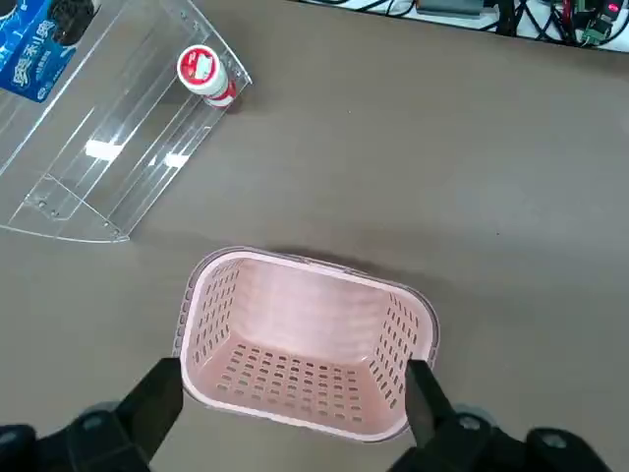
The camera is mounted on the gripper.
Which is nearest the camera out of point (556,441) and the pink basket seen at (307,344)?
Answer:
Point (556,441)
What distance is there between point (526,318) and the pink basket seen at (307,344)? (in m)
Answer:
Approx. 0.360 meters
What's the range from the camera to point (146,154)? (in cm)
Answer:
Approx. 58.9 centimeters
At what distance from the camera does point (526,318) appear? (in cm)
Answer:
Approx. 61.9 centimeters
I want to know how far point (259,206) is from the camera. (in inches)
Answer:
Approx. 23.7 inches
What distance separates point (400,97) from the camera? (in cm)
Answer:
Approx. 58.5 centimeters
